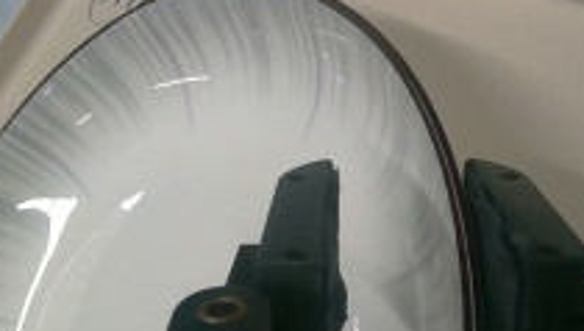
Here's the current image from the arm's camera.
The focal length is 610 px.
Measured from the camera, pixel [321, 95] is 0.138 m away.
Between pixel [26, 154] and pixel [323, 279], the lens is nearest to pixel [323, 279].
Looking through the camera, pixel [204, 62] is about 0.174 m away.
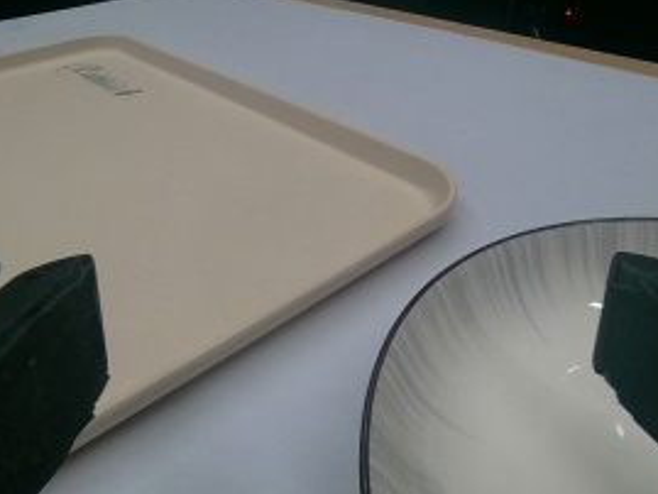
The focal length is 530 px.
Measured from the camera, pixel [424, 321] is 0.145 m away.
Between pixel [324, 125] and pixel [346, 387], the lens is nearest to pixel [346, 387].
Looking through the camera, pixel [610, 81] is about 0.360 m away.
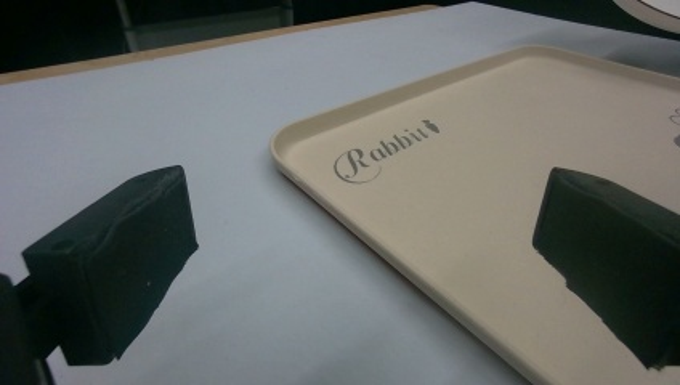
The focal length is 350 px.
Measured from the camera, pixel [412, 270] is 0.145 m away.
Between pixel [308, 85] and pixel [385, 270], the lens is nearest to pixel [385, 270].
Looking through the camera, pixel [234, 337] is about 0.130 m away.
